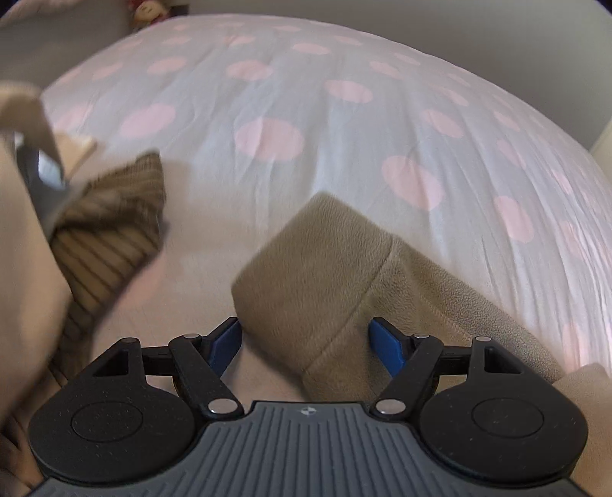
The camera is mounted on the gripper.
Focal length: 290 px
What's the depth to the spot at pixel (482,62)?
96.9 cm
What's the depth to the spot at pixel (351,330)?
14.9 cm
What's the depth to the spot at pixel (191,70)?
35.7 cm
What's the depth to the spot at pixel (373,77)?
41.5 cm
What's the depth to the spot at pixel (391,272)?
16.4 cm
What's the depth to the spot at pixel (336,279)?
15.8 cm
How distant is the spot at pixel (391,272) from the spot at pixel (191,70)?
42.8 cm
The spot at pixel (401,206) is less than 10 cm from camera, true? True or false?
False
